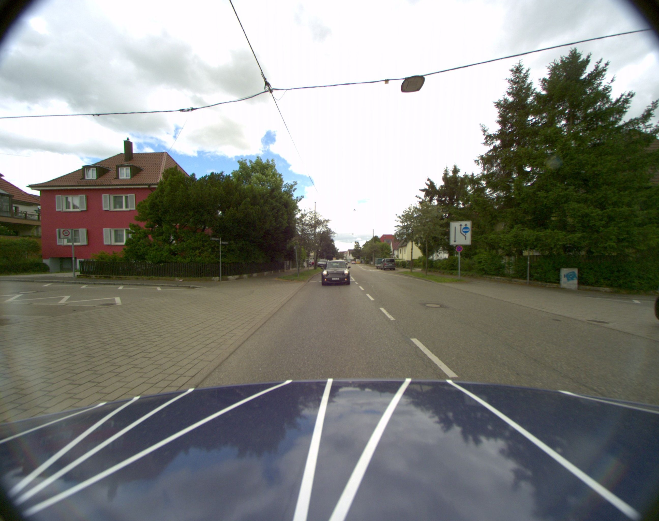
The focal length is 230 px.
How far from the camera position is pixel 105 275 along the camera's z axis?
46.8 ft

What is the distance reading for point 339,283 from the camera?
49.3 feet

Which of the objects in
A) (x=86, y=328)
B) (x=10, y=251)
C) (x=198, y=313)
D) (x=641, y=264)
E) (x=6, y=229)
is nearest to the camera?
(x=86, y=328)

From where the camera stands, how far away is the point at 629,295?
11567 millimetres

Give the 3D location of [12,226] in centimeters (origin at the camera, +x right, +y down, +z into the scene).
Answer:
(-3643, -419, 2649)

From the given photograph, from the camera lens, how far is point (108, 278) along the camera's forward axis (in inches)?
560

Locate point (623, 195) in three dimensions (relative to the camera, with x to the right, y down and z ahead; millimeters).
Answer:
(13003, -2991, 10269)

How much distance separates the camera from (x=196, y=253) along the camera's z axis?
1410cm

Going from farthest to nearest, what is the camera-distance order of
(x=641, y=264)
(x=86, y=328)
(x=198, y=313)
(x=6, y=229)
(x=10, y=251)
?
(x=6, y=229) → (x=10, y=251) → (x=641, y=264) → (x=198, y=313) → (x=86, y=328)

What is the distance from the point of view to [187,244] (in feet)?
45.2

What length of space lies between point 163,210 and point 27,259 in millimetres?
15391

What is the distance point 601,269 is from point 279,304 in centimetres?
1658

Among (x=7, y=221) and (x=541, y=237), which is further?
(x=7, y=221)

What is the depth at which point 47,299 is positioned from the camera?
9045 millimetres

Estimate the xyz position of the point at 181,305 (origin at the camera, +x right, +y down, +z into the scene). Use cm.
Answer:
(-534, 152, 829)

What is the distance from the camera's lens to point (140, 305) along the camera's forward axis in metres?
8.09

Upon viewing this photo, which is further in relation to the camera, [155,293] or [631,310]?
[155,293]

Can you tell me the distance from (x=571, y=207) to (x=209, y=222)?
18704 mm

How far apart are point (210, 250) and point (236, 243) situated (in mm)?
1720

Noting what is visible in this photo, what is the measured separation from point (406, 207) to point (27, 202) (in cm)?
4472

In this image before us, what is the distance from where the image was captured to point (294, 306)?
854 cm

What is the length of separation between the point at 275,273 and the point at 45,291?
15049mm

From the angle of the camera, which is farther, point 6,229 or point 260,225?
point 6,229
